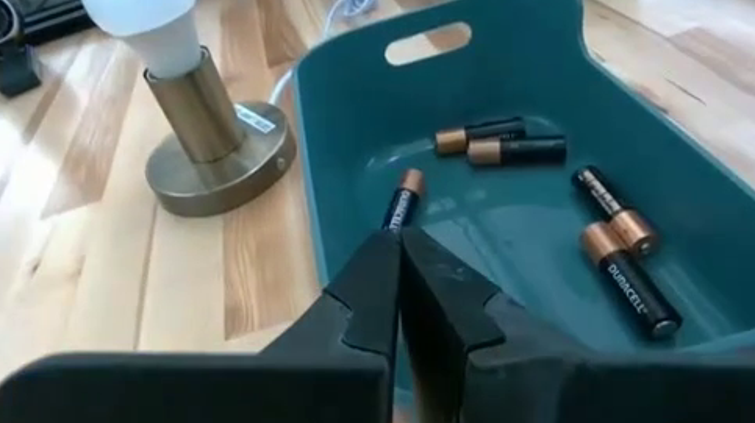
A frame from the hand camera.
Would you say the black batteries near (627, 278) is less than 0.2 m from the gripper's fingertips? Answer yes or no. Yes
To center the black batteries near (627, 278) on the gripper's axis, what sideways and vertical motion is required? 0.098 m to the right and 0.054 m down
